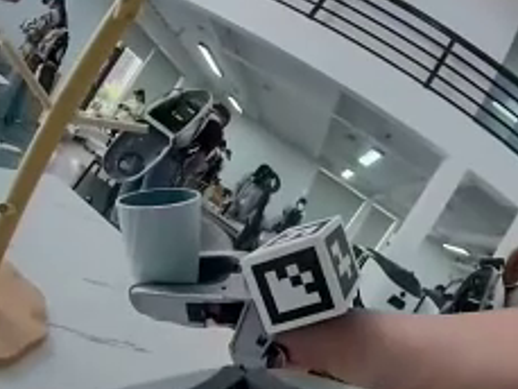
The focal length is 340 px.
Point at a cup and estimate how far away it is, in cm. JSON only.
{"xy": [159, 231], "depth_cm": 28.9}
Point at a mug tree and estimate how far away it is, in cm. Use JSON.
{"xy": [1, 222], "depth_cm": 26.9}
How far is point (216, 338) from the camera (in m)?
0.54
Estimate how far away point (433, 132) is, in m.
3.34
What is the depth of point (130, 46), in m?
5.24
